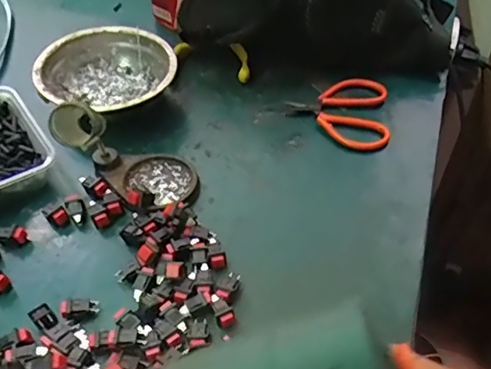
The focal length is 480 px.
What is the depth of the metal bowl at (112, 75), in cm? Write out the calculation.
Endpoints: (31, 76), (177, 59)
Physical size ≈ 14.8 cm
Size in the image = √((177 − 31)² + (76 − 59)²) = 147 px
Distance from the camera = focal length × physical size ÷ size in the image = 480 × 14.8 ÷ 147 = 48.3 cm
